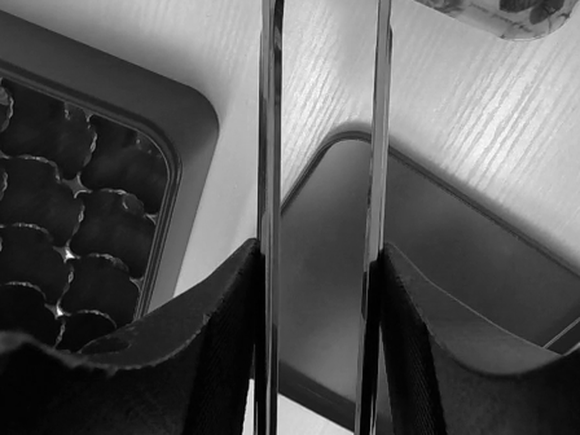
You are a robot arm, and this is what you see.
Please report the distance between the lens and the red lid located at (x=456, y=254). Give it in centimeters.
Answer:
around 27.7 centimetres
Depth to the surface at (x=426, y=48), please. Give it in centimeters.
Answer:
around 23.0 centimetres
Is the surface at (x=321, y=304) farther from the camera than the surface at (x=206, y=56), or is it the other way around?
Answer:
the surface at (x=321, y=304)
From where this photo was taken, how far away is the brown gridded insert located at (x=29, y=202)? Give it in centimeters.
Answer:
around 27.2 centimetres
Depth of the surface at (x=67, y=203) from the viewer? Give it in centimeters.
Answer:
around 26.7 centimetres
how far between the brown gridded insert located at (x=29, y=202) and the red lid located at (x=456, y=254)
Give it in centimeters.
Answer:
around 22.9 centimetres
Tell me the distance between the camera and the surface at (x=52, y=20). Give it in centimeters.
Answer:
around 26.3 centimetres
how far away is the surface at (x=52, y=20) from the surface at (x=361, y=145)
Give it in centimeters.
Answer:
around 17.1 centimetres
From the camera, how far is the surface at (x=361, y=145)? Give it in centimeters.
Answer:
around 25.6 centimetres
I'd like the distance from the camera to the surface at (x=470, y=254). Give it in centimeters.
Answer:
around 27.5 centimetres
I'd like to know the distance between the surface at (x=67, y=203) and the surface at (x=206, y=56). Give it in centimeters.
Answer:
around 10.3 centimetres
